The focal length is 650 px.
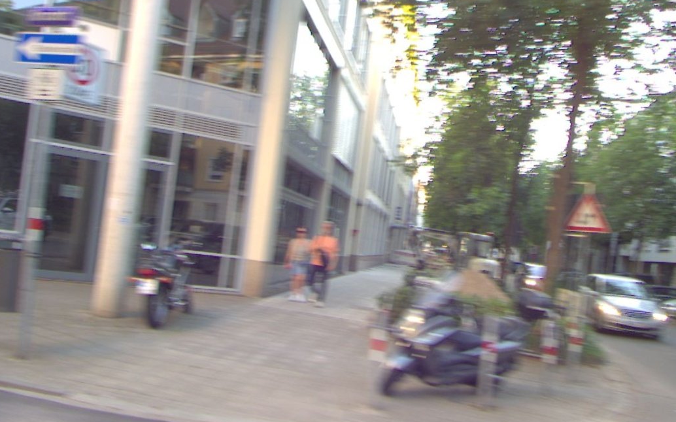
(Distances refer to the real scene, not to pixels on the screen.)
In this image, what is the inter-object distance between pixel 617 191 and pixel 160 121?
29.6 metres

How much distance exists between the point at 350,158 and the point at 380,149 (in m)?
8.91

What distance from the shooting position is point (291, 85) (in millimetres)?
13982

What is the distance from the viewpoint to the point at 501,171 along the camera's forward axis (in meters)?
24.1

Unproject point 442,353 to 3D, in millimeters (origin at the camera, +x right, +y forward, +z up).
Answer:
(1150, 7016, -1511)

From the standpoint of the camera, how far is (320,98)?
17638 mm

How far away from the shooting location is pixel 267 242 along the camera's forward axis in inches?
529

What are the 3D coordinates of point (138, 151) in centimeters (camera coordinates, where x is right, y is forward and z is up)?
(-275, 910, 79)

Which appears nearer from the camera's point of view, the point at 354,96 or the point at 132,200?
the point at 132,200

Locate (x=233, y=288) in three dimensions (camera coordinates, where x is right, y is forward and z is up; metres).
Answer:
(-2.15, 13.30, -1.54)

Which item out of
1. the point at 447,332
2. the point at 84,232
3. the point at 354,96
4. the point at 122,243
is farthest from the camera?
the point at 354,96

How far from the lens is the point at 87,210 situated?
15.1 m

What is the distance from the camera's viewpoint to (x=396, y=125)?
42895mm

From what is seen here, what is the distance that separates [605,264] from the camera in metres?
66.3

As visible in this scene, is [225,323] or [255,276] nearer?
[225,323]

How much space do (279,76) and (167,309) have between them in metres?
6.31

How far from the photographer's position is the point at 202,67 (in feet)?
48.5

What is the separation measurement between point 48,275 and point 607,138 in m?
38.1

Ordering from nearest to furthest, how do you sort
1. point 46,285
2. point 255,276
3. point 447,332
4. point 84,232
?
point 447,332 → point 46,285 → point 255,276 → point 84,232

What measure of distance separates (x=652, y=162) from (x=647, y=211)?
350 cm

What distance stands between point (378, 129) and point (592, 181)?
19.3 metres

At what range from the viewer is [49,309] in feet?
28.6
